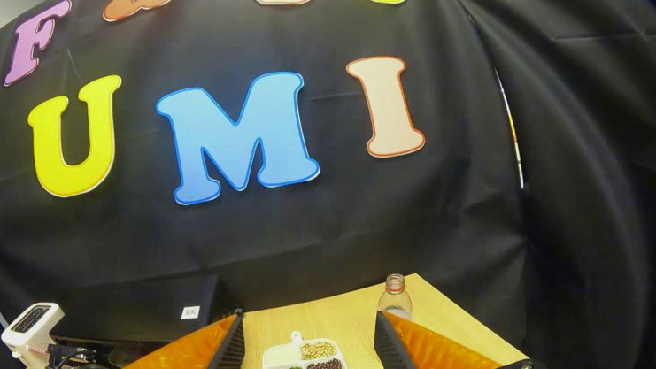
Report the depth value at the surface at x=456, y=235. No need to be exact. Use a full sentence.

Measured from the camera, the surface at x=456, y=235 is 74 cm away.

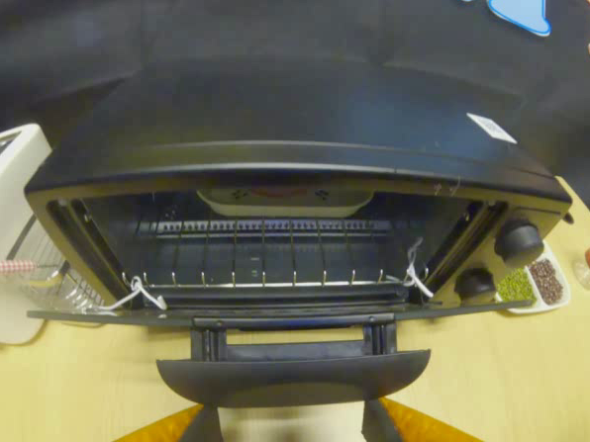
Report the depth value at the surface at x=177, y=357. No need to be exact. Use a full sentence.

Measured from the camera, the surface at x=177, y=357 is 23 cm away.

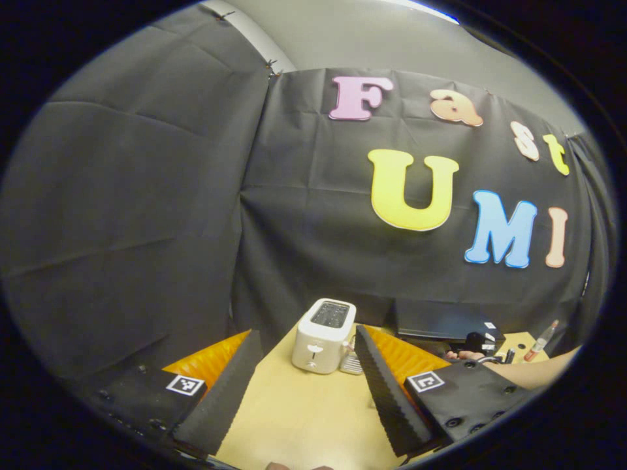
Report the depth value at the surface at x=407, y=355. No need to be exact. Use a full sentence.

Measured from the camera, the surface at x=407, y=355 is 9 cm away.

